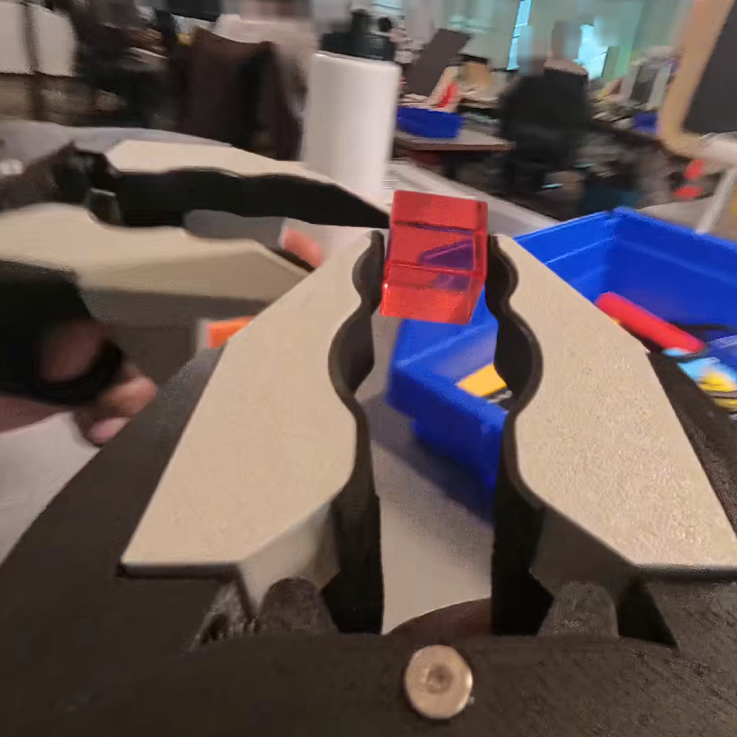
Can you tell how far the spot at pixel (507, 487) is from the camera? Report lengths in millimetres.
76 mm.
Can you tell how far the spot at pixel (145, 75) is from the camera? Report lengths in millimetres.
3793 mm.
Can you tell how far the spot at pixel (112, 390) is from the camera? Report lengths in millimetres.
203 mm.
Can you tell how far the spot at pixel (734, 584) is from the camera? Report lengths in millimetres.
62 mm.
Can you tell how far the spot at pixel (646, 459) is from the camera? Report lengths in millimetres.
75 mm.
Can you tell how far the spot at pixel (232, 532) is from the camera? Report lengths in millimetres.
73 mm.
